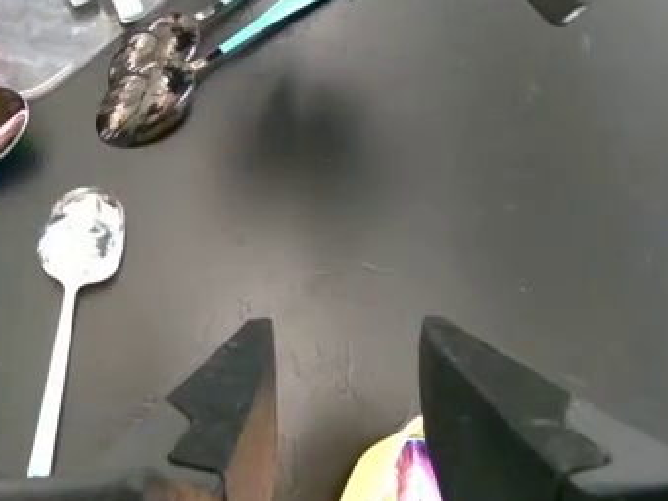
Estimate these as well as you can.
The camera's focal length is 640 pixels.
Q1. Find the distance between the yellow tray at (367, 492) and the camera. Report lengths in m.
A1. 0.273 m

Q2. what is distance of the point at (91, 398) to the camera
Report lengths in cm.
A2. 28.1 cm

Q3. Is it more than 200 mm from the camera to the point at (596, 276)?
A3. yes

